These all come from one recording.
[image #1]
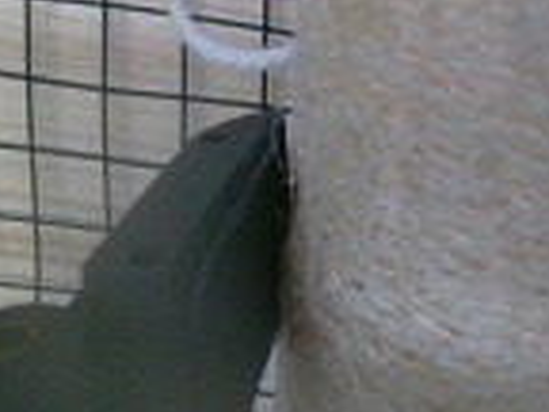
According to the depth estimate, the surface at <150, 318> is 7.2 centimeters from the camera.
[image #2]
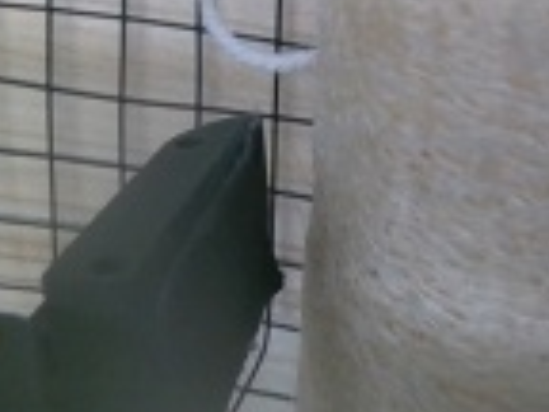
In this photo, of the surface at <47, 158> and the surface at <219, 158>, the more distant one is the surface at <47, 158>.
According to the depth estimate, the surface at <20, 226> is 16.8 centimeters from the camera.
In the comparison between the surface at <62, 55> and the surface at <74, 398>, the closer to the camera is the surface at <74, 398>.
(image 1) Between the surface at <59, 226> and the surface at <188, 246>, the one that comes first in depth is the surface at <188, 246>.
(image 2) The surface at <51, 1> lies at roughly 15.1 centimeters from the camera.
